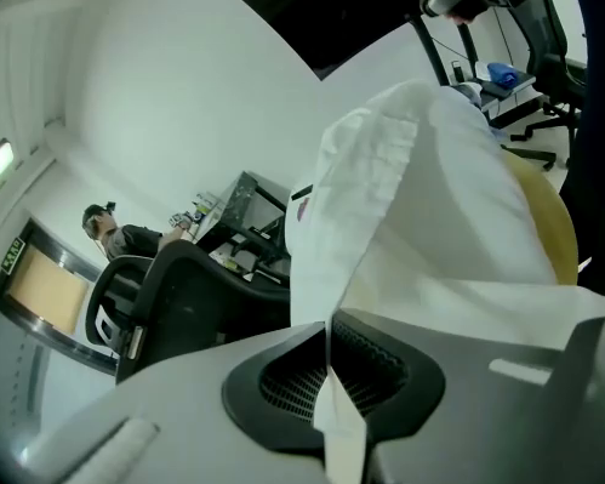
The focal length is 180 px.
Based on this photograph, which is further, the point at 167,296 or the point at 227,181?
the point at 227,181

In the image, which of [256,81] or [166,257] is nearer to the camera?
[166,257]

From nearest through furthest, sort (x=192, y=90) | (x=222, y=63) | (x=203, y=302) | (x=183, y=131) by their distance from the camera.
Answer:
(x=203, y=302) < (x=222, y=63) < (x=192, y=90) < (x=183, y=131)

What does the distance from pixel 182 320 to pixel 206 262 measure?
18.1cm

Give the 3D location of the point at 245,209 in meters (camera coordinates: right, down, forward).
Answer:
(-0.393, -0.219, 1.229)

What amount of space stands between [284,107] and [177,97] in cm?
73.0

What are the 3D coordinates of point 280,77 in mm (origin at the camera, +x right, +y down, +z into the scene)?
(-148, -905, 788)

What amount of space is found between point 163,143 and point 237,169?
649 millimetres

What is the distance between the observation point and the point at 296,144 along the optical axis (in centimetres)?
113.7

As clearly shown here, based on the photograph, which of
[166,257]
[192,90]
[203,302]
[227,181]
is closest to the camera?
[166,257]

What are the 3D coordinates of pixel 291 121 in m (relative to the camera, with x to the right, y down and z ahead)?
(-0.084, -0.745, 1.007)

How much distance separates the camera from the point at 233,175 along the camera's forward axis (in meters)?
1.381

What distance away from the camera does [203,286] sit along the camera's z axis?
1.612ft

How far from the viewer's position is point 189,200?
1.650 meters

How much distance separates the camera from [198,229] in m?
1.684

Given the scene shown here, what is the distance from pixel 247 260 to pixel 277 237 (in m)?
0.632

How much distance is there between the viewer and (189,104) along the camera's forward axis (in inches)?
36.38

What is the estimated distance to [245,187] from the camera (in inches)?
50.93

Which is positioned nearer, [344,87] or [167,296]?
[167,296]

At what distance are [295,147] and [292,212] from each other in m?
0.453

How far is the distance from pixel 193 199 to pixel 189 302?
4.822ft

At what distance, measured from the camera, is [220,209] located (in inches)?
48.90

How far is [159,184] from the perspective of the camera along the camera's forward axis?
1.500 m
